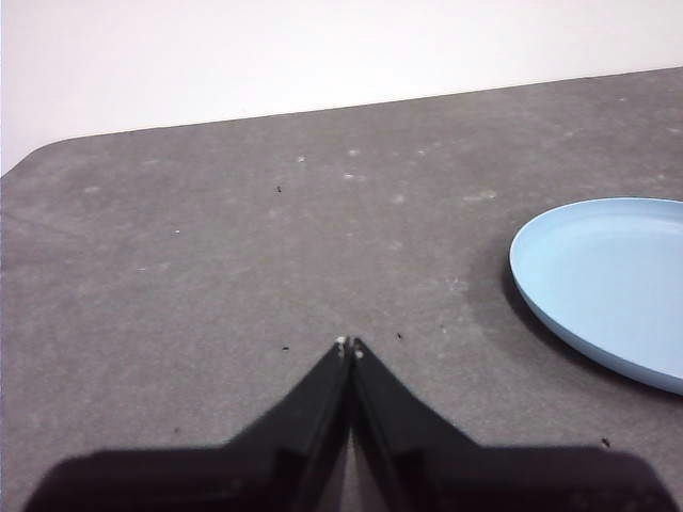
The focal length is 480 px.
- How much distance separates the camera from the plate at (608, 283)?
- 0.33 m.
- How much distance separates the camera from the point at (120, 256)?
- 0.42 m.
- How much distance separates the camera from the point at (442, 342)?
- 0.30 m.
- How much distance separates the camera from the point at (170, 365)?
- 0.30 m.
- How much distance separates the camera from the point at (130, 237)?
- 0.45 m.
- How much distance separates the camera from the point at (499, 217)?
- 0.43 m.
